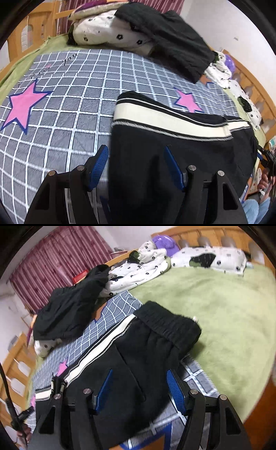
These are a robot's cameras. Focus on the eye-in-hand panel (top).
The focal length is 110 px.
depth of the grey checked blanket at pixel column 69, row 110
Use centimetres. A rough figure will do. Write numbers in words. eighteen centimetres
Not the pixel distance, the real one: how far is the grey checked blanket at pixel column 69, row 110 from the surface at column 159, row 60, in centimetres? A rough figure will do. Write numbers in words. forty-two centimetres
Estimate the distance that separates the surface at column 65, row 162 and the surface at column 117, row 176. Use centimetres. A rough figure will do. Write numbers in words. eight centimetres
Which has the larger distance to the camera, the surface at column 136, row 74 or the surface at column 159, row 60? the surface at column 159, row 60
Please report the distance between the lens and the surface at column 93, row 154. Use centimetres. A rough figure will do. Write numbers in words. fifteen centimetres
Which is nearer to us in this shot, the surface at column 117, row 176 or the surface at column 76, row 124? the surface at column 117, row 176
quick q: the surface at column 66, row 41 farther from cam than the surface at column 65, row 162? yes
